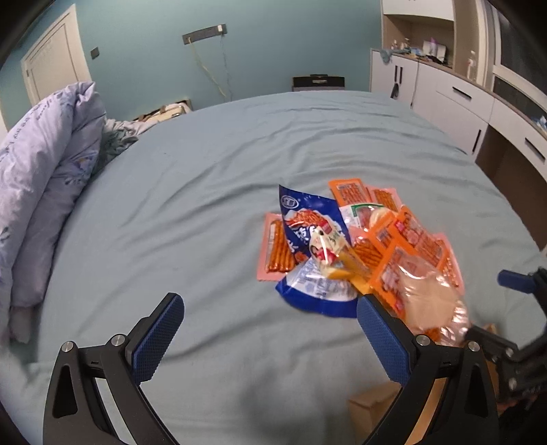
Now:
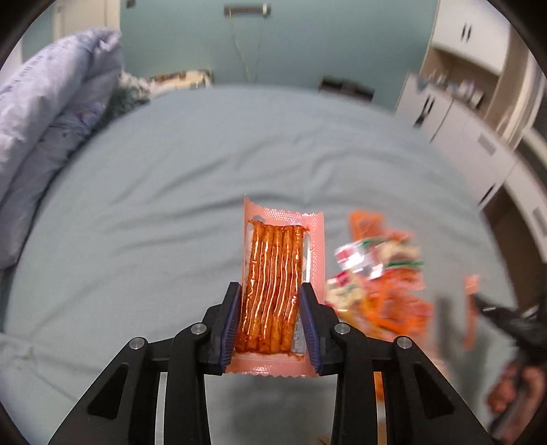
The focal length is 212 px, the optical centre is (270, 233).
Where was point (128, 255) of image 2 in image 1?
[142, 261]
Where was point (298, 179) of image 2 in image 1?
[278, 168]
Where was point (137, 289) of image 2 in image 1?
[153, 285]
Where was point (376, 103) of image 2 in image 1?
[350, 88]
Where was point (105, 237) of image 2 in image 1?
[121, 252]
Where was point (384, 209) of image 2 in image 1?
[362, 173]
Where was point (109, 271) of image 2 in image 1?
[128, 278]
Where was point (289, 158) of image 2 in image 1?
[268, 153]
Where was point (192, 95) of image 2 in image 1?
[175, 122]
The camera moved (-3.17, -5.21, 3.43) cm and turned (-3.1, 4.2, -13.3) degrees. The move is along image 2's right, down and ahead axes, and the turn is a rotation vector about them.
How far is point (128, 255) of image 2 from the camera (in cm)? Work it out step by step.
Match in image 1: (142, 261)
Lens distortion: too large to triangulate
Depth by eye ≈ 24.4 cm
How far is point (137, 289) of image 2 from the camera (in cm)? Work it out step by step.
Match in image 1: (153, 285)
Lens distortion: too large to triangulate
Depth by eye ≈ 22.0 cm
